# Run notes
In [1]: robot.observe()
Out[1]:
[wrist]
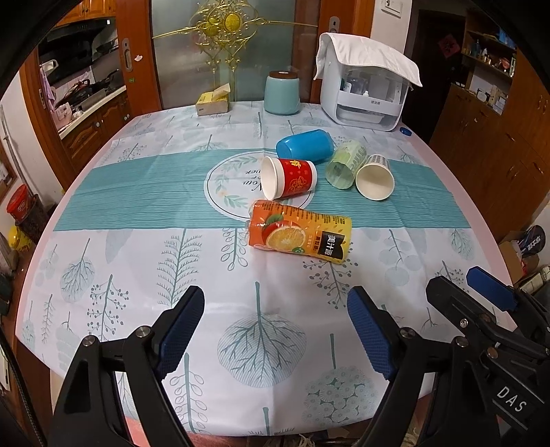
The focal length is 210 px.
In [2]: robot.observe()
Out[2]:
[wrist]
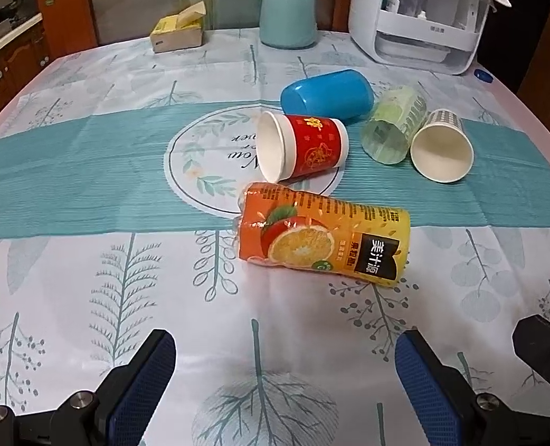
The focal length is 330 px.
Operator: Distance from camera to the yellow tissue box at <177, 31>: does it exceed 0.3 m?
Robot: Yes
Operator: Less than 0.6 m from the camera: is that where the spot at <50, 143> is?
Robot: Yes
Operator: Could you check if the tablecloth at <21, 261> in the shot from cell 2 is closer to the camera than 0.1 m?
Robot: No
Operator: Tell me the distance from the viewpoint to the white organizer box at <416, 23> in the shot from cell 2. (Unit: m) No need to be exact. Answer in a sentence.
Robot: The camera sees the white organizer box at <416, 23> in the shot from cell 2 at a depth of 0.46 m.
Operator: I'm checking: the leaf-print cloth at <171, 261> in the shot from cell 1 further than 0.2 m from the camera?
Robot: Yes
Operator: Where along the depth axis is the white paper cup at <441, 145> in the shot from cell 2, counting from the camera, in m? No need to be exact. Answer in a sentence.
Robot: The white paper cup at <441, 145> in the shot from cell 2 sits 0.32 m from the camera.
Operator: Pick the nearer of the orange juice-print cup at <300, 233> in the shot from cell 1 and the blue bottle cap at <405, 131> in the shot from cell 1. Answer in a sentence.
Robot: Checking the orange juice-print cup at <300, 233> in the shot from cell 1 against the blue bottle cap at <405, 131> in the shot from cell 1, the one with less depth is the orange juice-print cup.
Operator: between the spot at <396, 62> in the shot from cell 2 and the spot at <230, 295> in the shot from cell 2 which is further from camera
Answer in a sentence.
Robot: For the spot at <396, 62> in the shot from cell 2 versus the spot at <230, 295> in the shot from cell 2, the deeper object is the spot at <396, 62> in the shot from cell 2.
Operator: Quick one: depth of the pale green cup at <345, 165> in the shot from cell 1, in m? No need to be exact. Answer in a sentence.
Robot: The range from the camera to the pale green cup at <345, 165> in the shot from cell 1 is 0.33 m.
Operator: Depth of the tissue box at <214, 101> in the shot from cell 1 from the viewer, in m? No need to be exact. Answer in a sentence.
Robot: From where the picture was taken, the tissue box at <214, 101> in the shot from cell 1 is about 0.55 m away.
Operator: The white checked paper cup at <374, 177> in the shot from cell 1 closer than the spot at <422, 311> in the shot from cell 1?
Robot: No
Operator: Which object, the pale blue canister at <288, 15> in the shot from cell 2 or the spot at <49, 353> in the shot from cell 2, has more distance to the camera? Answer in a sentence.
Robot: As for the pale blue canister at <288, 15> in the shot from cell 2 and the spot at <49, 353> in the shot from cell 2, the farther away is the pale blue canister at <288, 15> in the shot from cell 2.
